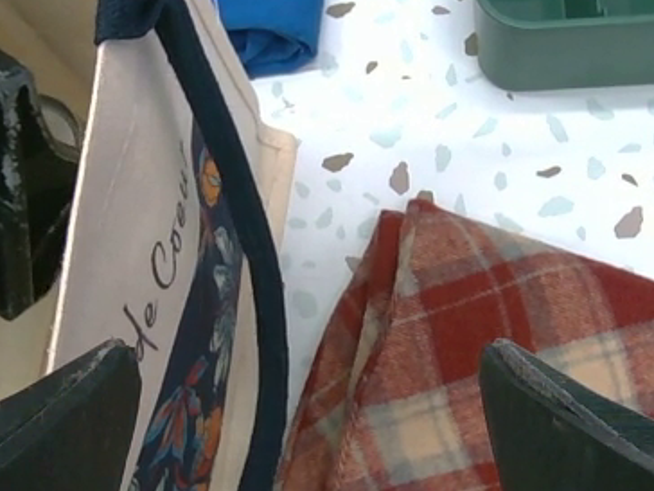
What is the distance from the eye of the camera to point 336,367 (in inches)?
14.91

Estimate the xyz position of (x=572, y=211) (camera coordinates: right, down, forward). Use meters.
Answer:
(0.142, -0.019, 0.413)

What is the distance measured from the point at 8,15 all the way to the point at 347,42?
23.2cm

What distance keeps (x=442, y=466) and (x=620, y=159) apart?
208mm

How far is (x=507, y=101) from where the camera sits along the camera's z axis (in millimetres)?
437

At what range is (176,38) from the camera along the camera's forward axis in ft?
0.67

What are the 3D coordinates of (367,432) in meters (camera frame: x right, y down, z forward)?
(0.020, 0.092, 0.347)

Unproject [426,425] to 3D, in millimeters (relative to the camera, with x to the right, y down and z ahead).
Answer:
(50, 91, 353)

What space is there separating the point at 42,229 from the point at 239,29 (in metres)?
0.24

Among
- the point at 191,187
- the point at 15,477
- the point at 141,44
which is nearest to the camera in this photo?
the point at 15,477

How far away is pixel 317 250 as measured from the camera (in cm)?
42.4

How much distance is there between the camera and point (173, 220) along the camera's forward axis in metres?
0.23

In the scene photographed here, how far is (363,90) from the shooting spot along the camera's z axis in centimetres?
45.1

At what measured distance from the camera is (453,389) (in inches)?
14.03

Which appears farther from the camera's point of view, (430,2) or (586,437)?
(430,2)

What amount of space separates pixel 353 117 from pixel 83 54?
186 mm

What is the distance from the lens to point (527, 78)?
1.368 feet

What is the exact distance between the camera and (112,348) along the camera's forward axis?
0.13 m

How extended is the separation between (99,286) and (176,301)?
58mm

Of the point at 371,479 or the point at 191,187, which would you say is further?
the point at 371,479

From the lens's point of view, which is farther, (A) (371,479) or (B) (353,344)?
(B) (353,344)

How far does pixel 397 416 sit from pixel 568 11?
0.27 m

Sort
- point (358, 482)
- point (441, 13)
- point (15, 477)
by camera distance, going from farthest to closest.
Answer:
point (441, 13) > point (358, 482) > point (15, 477)
